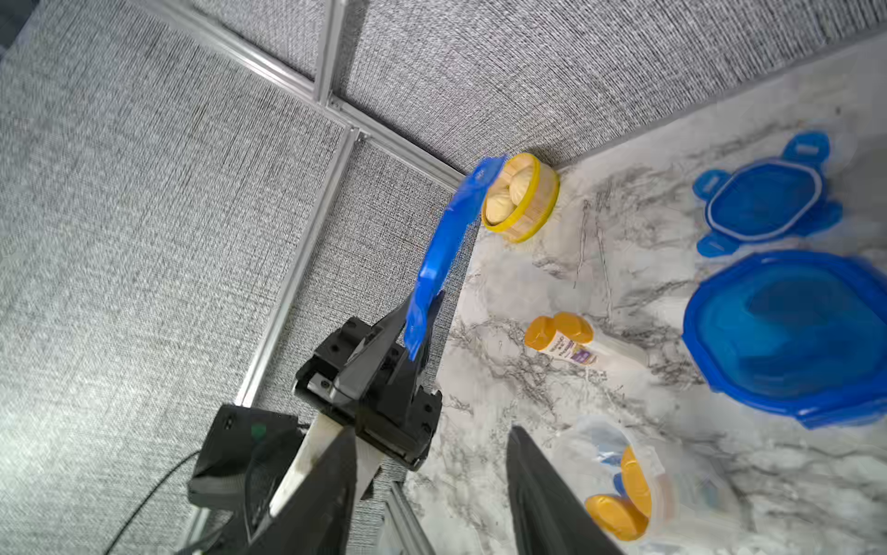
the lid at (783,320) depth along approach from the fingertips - 85 millimetres.
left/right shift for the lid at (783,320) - Right by 199 millimetres.
